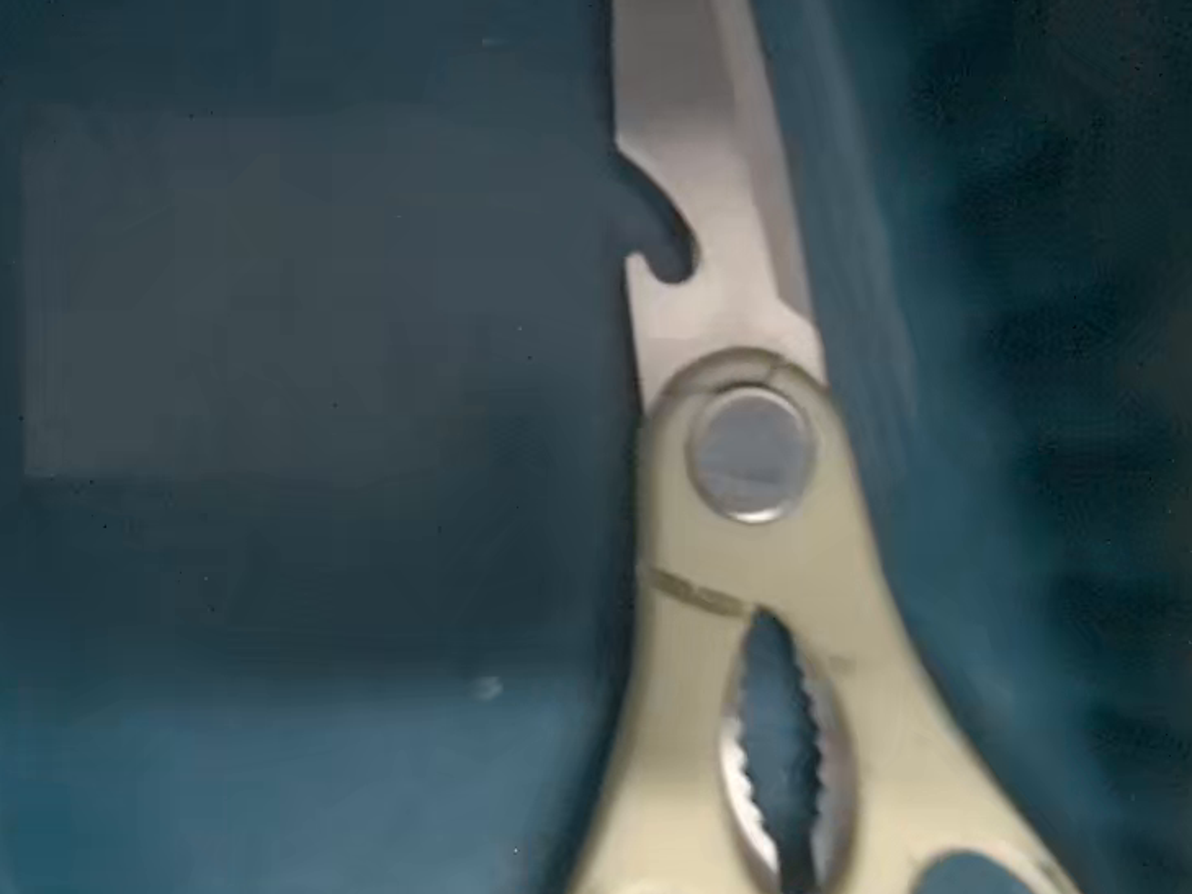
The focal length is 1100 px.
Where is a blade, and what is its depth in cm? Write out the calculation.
Location: (697, 116)
Endpoints: (612, 59), (758, 41)
Size in the image = sqrt((758 - 612)**2 + (59 - 41)**2) = 147 px
Actual size ~ 1.8 cm
Depth = focal length * actual size / size in the image = 1100 * 1.8 / 147 = 13.5 cm
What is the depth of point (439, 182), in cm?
13.7
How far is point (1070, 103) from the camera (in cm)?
10.1
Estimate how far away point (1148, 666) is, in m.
0.115
